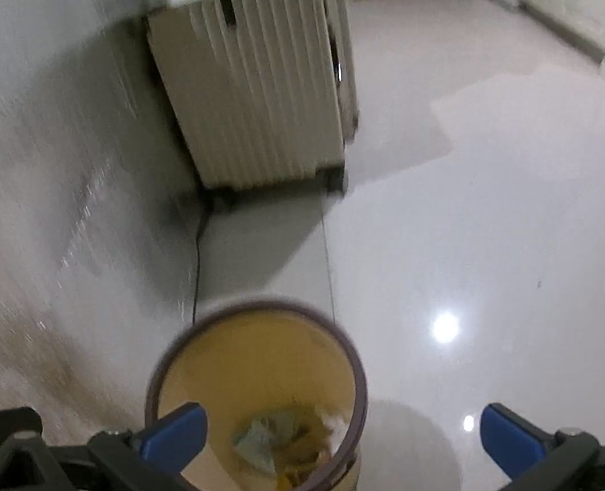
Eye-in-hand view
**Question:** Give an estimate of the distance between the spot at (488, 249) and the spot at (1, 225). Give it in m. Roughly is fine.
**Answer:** 0.83 m.

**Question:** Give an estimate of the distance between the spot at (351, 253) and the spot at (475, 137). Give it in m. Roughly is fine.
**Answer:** 0.54 m.

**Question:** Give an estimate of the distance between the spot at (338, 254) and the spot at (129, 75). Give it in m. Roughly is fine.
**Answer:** 0.55 m.

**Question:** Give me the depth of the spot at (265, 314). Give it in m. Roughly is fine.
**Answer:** 0.50 m.

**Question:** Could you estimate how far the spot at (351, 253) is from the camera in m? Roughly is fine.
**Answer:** 0.88 m.

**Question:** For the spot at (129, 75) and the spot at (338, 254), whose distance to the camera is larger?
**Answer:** The spot at (338, 254).

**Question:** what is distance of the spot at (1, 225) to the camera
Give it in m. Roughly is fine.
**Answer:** 0.35 m.

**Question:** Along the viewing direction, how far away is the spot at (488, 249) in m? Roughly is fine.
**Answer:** 0.81 m.

